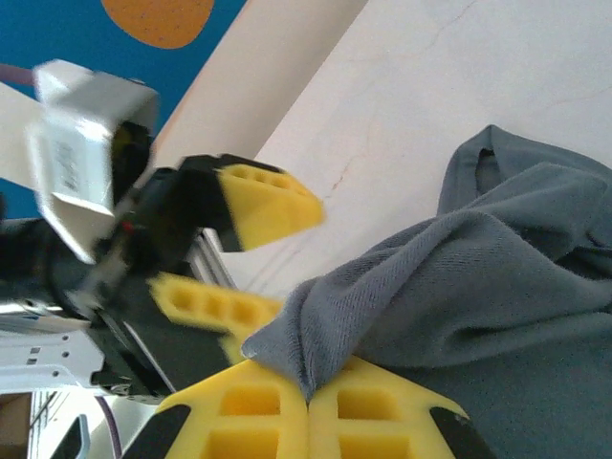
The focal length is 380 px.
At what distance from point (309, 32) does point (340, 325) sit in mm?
648

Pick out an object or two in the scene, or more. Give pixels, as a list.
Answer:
- t-shirt (497, 287)

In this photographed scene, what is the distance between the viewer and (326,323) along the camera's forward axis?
0.076 m

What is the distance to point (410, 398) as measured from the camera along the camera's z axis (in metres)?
0.066

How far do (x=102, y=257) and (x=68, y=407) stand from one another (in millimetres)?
678

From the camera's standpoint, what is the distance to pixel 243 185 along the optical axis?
0.697ft

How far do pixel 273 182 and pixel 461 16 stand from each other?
36.8cm

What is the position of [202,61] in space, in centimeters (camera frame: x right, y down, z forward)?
(-15.5, -25.5, 56.8)

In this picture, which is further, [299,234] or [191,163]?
[299,234]

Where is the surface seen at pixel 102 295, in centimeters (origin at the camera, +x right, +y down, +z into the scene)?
(-8.2, 2.7, 15.2)

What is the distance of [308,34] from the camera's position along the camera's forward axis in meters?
0.623

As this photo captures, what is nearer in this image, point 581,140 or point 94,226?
point 94,226

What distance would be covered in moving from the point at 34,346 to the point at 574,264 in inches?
17.91

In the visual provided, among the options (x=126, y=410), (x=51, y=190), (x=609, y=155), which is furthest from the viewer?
(x=126, y=410)

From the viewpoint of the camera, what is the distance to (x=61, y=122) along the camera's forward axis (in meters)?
0.131

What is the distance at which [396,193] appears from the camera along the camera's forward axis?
0.402 m

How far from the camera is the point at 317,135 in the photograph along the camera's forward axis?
0.531 meters

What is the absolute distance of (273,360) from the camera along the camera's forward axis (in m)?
0.075
